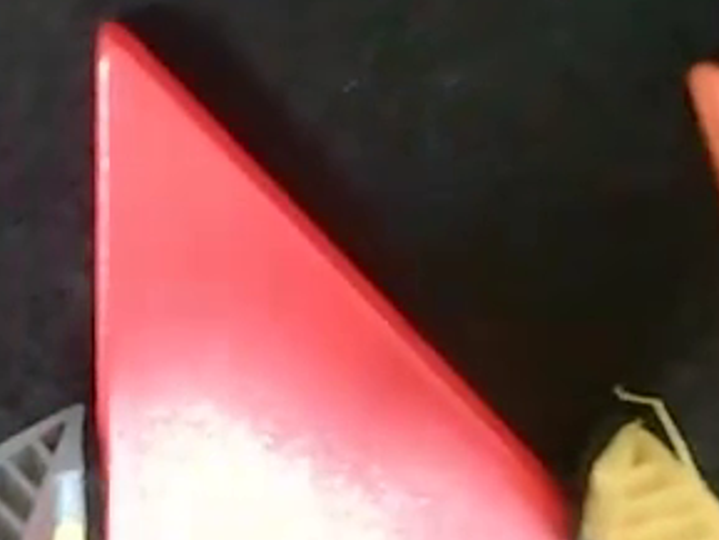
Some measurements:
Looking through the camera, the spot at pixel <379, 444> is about 118 mm away.
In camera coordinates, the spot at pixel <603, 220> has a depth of 111 mm.
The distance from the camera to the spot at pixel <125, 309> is 111 mm.
